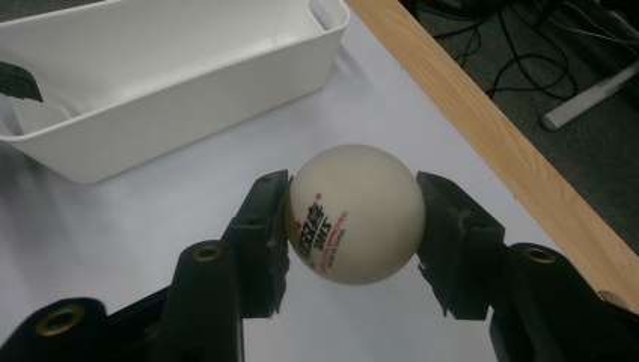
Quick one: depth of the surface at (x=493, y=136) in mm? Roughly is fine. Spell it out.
Four hundred fourteen millimetres.
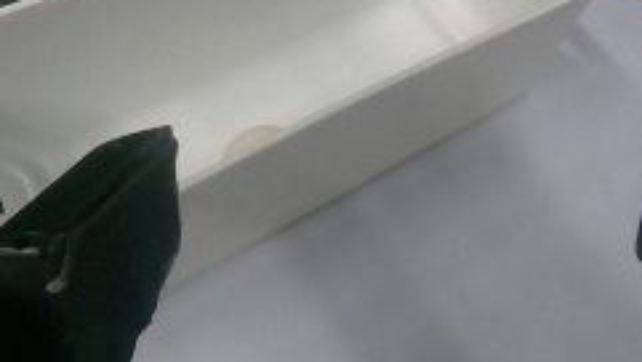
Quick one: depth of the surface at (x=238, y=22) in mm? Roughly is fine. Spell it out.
Two hundred seventy-two millimetres.
